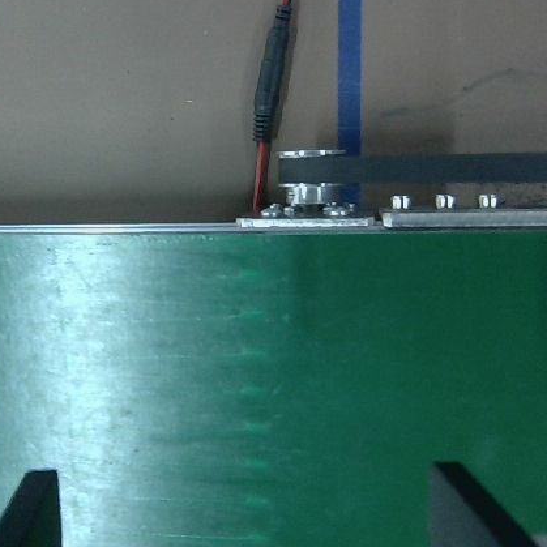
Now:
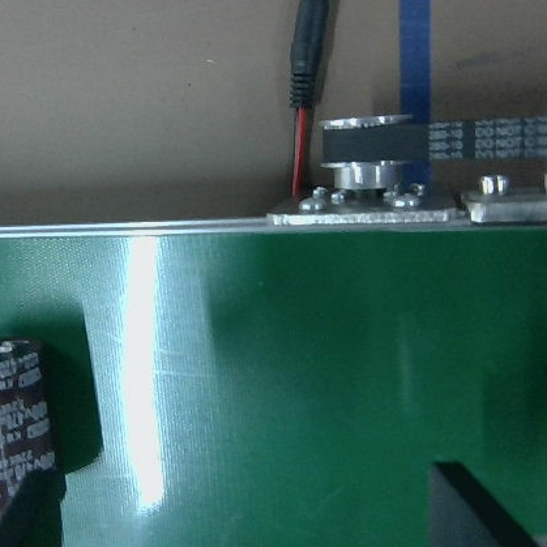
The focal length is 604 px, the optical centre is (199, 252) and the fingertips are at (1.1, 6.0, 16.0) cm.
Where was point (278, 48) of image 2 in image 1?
[244, 95]
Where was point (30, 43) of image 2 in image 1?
[38, 78]
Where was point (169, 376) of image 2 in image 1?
[153, 356]
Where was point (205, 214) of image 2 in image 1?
[187, 219]
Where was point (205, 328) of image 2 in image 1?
[184, 312]
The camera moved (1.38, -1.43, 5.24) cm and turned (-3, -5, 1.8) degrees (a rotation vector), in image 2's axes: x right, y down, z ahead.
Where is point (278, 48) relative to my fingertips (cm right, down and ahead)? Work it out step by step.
In image 1: (244, 95)
Lens distortion: small
With the camera's turn undone = (244, 95) rotated by (3, 5, -1.8) degrees = (293, 57)
Shift in x = 293 - 278 = 15 px
Pixels from centre = 293 - 199 = 94 px
Depth = (focal length × move right - pixels from centre × move ahead) / shift = (604 × 1.38 - 94 × 5.24) / 15 = (833.52 - 492.56) / 15 = 340.96 / 15 = 22.7 cm
Right of the camera = (x - centre x) × depth / focal length = (278 - 199) × 22.7 / 604 = 3.0 cm
Down from the camera = (y - centre y) × depth / focal length = (48 - 252) × 22.7 / 604 = -7.7 cm
From the fingertips = (right, down, depth) - fingertips = (3.0, -7.7, 22.7) - (1.1, 6.0, 16.0) = (1.9, -13.7, 6.7) cm
Between the fingers? no
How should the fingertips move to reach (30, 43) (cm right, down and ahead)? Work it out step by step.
In image 1: (38, 78)
Lens distortion: small
With the camera's turn undone = (38, 78) rotated by (3, 5, -1.8) degrees = (85, 51)
Shift in x = 85 - 30 = 55 px
Pixels from centre = 85 - 199 = -114 px
Depth = (focal length × move right - pixels from centre × move ahead) / shift = (604 × 1.38 - (-114) × 5.24) / 55 = (833.52 - (-597.36)) / 55 = 1430.88 / 55 = 26.0 cm
Right of the camera = (x - centre x) × depth / focal length = (30 - 199) × 26.0 / 604 = -7.3 cm
Down from the camera = (y - centre y) × depth / focal length = (43 - 252) × 26.0 / 604 = -9.0 cm
From the fingertips = (right, down, depth) - fingertips = (-7.3, -9.0, 26.0) - (1.1, 6.0, 16.0) = (-8.4, -15.0, 10.0) cm
Between the fingers? no
